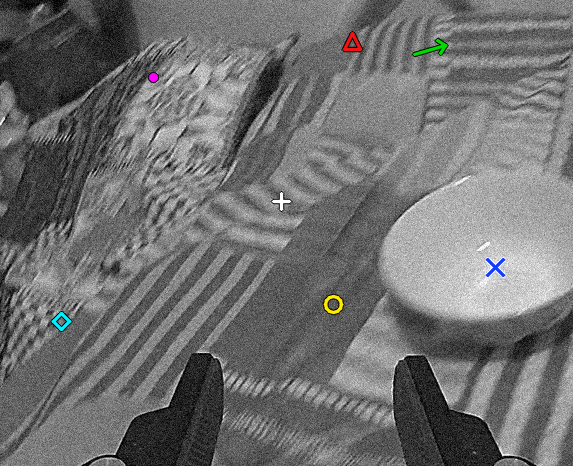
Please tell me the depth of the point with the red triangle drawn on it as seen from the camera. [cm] About 77.3 cm.
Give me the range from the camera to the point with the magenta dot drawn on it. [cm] About 83.5 cm.
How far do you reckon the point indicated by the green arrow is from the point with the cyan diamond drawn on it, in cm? About 62.9 cm.
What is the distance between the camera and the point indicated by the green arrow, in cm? About 69.2 cm.
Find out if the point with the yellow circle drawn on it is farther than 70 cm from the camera No.
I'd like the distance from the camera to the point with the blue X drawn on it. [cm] About 35.4 cm.
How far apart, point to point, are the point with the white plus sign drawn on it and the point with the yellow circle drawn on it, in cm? About 17.3 cm.
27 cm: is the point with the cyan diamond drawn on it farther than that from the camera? Yes.
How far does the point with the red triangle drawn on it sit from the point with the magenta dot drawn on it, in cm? About 32.8 cm.
